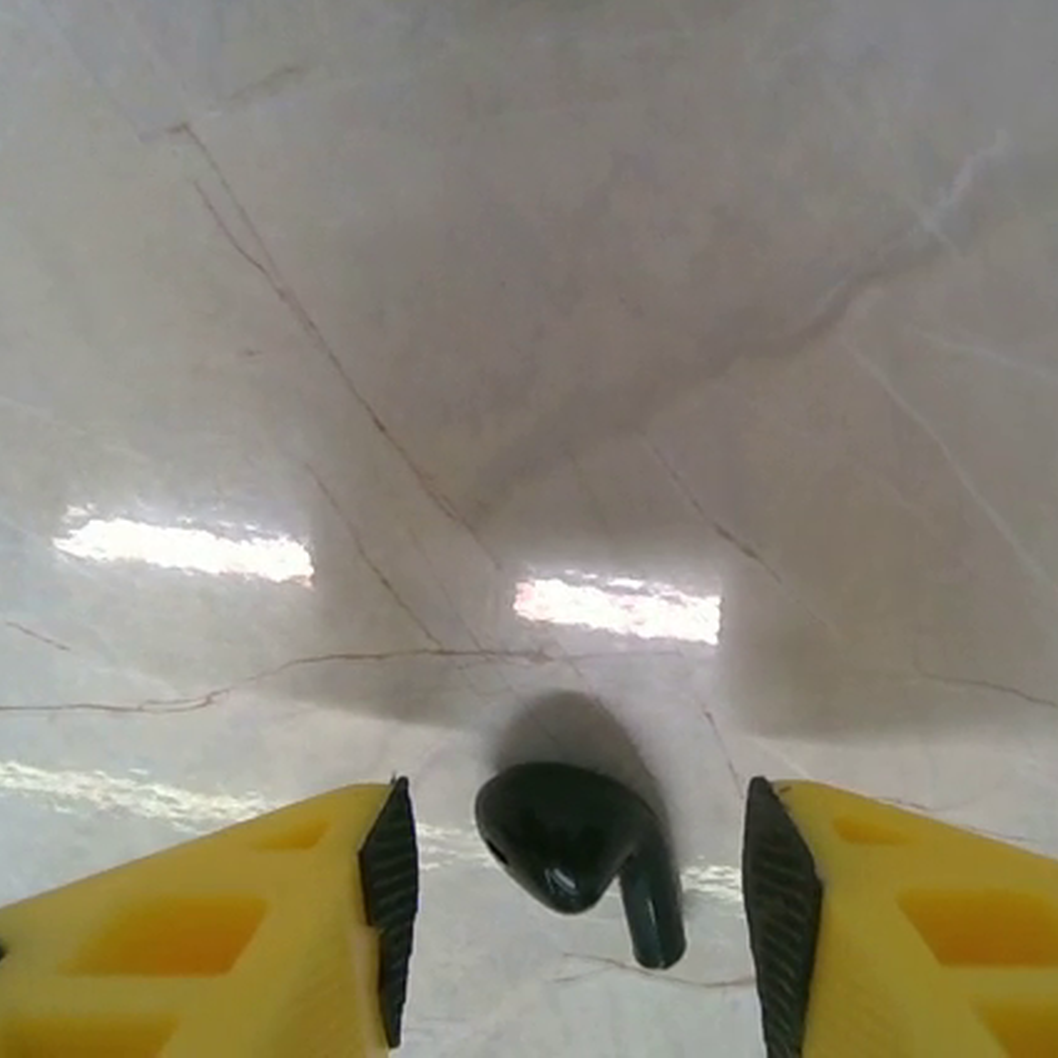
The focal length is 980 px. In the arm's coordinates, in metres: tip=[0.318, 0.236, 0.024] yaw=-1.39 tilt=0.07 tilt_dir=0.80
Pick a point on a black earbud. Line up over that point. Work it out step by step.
Black earbud: at (566, 827)
Where the gripper would land: (581, 775)
Offset right in the image ≈ -0.002 m
Offset up in the image ≈ -0.005 m
Image right, in the arm's axes = (cos(yaw), sin(yaw)) = (cos(-1.39), sin(-1.39)) = (0.180, -0.984)
Image up, in the arm's axes = (-sin(yaw), cos(yaw)) = (0.984, 0.180)
Move = offset right × image right + offset up × image up = -0.002 × (0.180, -0.984) + (-0.005) × (0.984, 0.180) = (-0.005, 0.001) m
Target = tip + move = (0.318, 0.236) + (-0.005, 0.001) = (0.313, 0.237) m
Distance to move = √((-0.005)² + 0.001²) = 0.005 m
Lined up before moving (within 0.02 m)? 0.005 < 0.02, so yes
